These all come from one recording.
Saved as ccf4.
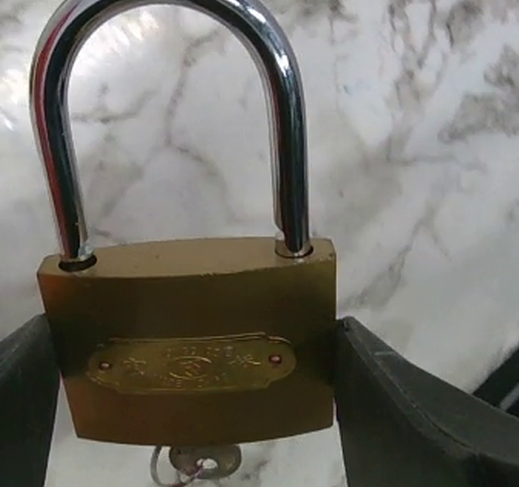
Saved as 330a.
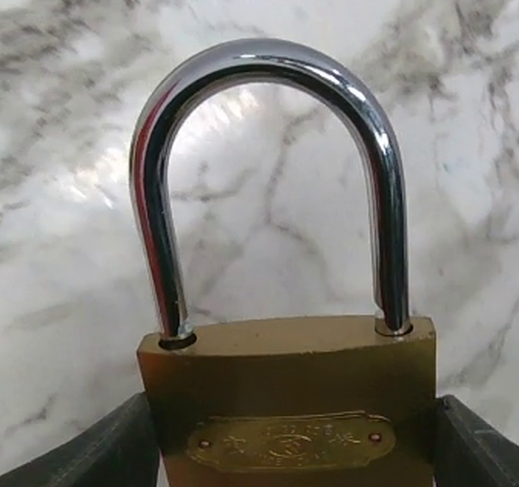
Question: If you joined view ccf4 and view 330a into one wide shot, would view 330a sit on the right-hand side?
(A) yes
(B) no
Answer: B

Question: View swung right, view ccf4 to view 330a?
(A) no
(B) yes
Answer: A

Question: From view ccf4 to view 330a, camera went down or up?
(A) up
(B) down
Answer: A

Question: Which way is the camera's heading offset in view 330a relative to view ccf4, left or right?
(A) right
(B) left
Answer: B

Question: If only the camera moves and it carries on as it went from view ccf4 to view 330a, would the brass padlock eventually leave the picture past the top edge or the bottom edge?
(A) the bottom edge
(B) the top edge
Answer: A

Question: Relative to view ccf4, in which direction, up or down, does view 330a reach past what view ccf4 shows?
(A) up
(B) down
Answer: A

